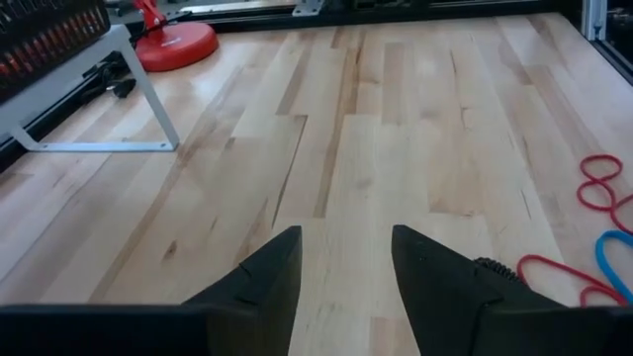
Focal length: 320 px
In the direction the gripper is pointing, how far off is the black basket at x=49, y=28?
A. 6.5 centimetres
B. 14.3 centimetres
B. 14.3 centimetres
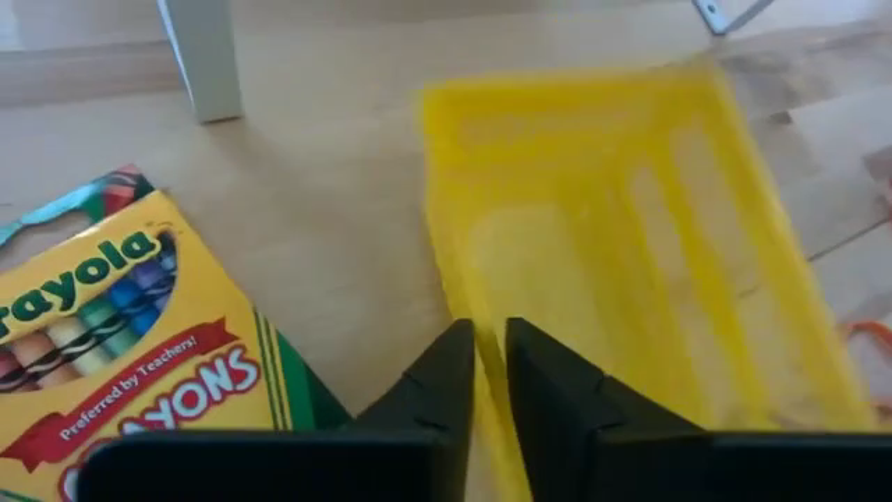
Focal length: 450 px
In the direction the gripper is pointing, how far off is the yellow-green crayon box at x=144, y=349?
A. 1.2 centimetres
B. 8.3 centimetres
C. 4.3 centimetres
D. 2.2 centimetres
A. 1.2 centimetres
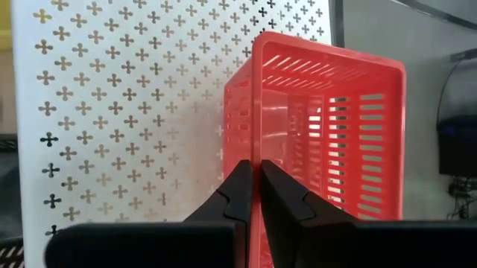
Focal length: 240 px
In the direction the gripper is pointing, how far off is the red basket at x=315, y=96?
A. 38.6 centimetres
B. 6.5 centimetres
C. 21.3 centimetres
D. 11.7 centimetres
D. 11.7 centimetres
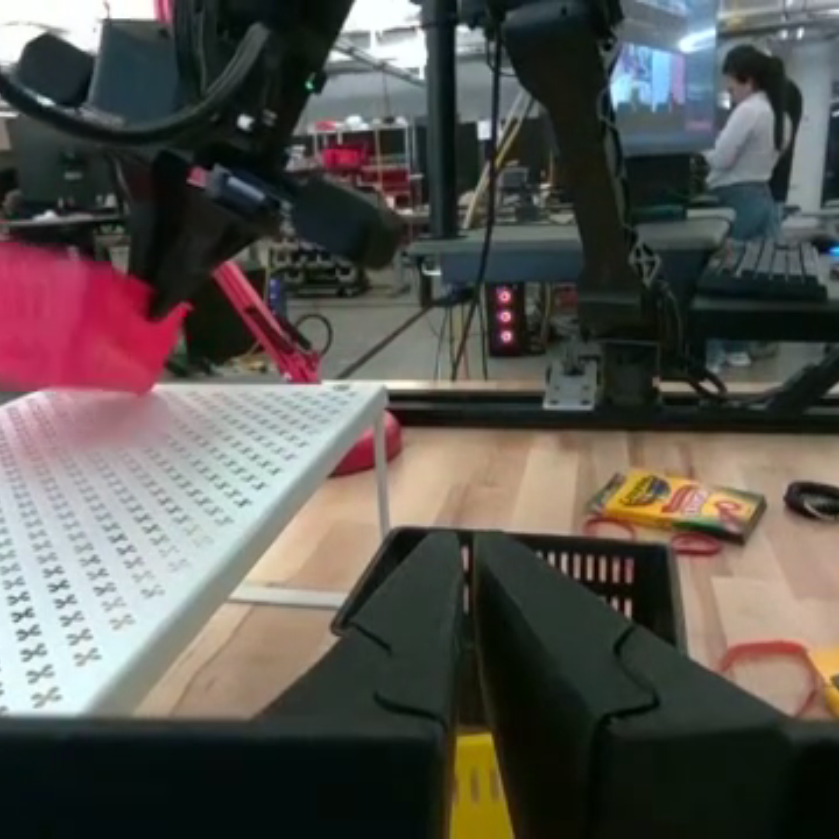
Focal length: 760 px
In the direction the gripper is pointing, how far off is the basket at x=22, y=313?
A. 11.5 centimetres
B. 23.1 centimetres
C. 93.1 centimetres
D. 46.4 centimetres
B. 23.1 centimetres
